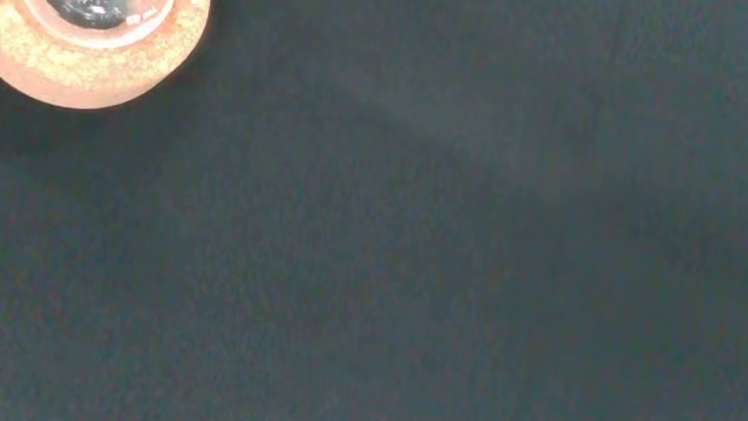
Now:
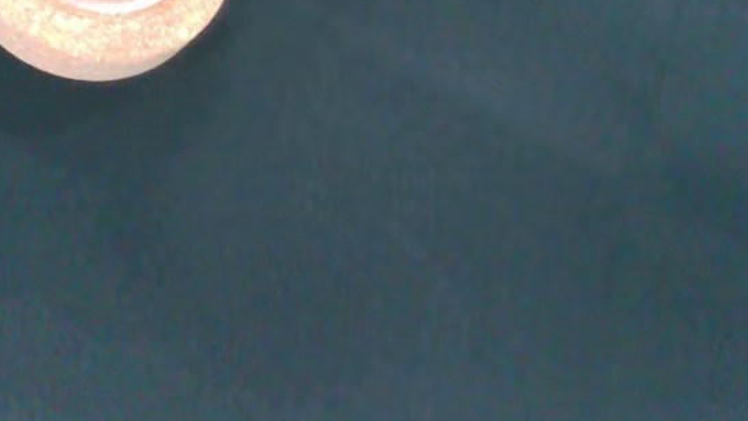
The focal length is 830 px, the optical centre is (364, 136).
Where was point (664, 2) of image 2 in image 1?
[601, 44]
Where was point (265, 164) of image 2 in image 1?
[236, 186]
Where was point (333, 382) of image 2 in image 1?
[297, 387]
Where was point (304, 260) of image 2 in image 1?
[271, 275]
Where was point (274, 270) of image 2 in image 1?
[244, 283]
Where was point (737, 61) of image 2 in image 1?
[669, 99]
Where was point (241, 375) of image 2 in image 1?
[213, 380]
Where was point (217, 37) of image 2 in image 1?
[194, 71]
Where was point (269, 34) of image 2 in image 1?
[241, 69]
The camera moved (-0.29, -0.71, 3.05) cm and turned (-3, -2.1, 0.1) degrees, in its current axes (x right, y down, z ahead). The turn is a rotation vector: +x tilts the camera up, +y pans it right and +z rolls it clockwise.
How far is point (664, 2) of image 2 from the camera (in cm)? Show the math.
In image 1: (601, 44)
Lens distortion: small
With the camera's turn undone = (601, 44) rotated by (3, 2.1, -0.1) degrees = (636, -2)
Shift in x = 636 − 664 = -28 px
Pixels from centre = 636 − 364 = 272 px
Depth = (focal length × move right − pixels from centre × move ahead) ÷ shift = (830 × (-0.29) − 272 × 3.05) ÷ (-28) = (-240.7 − 829.6) ÷ (-28) = -1070.3 ÷ (-28) = 38.2 cm
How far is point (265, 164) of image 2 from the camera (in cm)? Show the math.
In image 1: (236, 186)
Lens distortion: small
With the camera's turn undone = (236, 186) rotated by (3, 2.1, -0.1) degrees = (267, 143)
Shift in y = 143 − 164 = -21 px
Pixels from centre = 143 − 136 = 7 px
Depth = (focal length × move down − pixels from centre × move ahead) ÷ shift = (830 × (-0.71) − 7 × 3.05) ÷ (-21) = (-589.3 − 21.35) ÷ (-21) = -610.65 ÷ (-21) = 29.1 cm
